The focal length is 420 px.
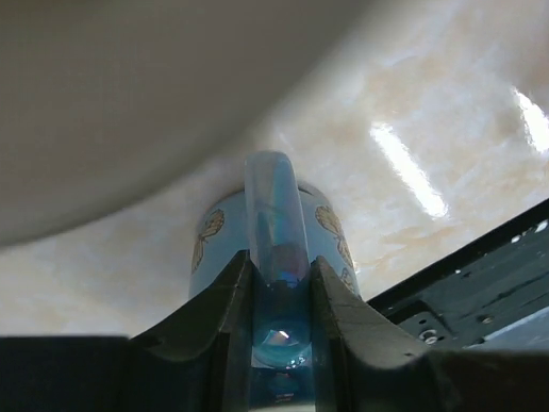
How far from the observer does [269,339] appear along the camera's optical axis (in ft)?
0.430

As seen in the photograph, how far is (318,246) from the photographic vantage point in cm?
19.0

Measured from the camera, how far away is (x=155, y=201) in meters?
0.209

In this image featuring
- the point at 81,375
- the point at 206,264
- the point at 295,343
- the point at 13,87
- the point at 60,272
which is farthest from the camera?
the point at 60,272

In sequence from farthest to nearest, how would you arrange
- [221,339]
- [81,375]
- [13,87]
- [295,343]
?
[13,87] > [295,343] > [221,339] > [81,375]

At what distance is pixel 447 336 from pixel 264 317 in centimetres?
27.5

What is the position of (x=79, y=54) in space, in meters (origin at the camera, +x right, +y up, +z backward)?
(-0.073, 0.057, -0.156)

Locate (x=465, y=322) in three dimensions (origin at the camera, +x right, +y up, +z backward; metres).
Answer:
(0.160, -0.097, -0.343)

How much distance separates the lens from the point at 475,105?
0.673ft

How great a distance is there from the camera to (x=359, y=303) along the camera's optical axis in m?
0.096

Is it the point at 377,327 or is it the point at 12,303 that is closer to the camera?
the point at 377,327

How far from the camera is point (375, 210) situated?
0.243 metres

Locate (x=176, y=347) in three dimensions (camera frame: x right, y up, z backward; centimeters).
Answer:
(-1.6, -2.4, -6.9)

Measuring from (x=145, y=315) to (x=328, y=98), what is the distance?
7.14 inches

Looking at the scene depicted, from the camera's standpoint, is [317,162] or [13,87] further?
[317,162]

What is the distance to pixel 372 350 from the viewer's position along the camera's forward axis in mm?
68

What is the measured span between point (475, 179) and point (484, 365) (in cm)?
23.3

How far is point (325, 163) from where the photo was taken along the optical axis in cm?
21.2

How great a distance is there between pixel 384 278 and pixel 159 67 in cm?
20.5

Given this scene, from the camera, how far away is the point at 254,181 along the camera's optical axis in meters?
0.159

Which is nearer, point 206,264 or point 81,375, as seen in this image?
point 81,375

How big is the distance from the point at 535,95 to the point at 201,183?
0.571ft

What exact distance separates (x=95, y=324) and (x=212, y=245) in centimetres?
12.4
